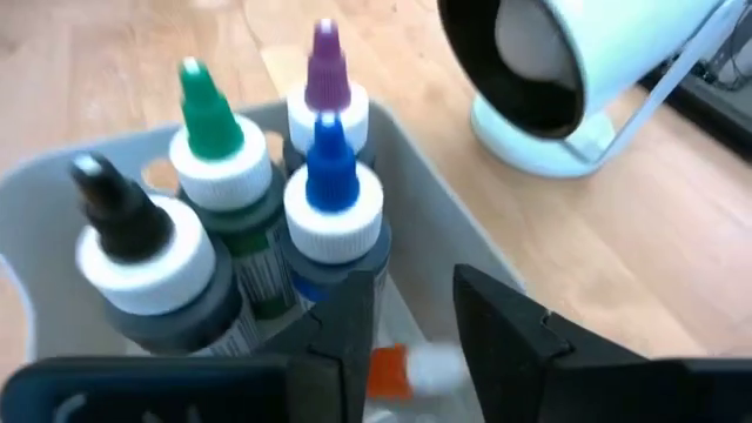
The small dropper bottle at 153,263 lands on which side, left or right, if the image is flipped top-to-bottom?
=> left
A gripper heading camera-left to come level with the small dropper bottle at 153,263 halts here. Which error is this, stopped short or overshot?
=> stopped short
